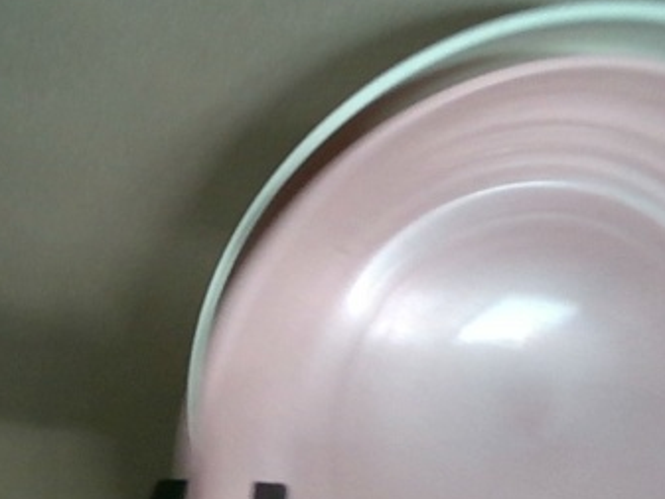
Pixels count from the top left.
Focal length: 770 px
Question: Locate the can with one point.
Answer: No can in view, so I can't say.

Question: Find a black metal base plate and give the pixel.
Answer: I can't find the black metal base plate in this picture.

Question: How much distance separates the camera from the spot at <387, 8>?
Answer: 18.9 cm

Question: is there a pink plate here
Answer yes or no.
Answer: yes

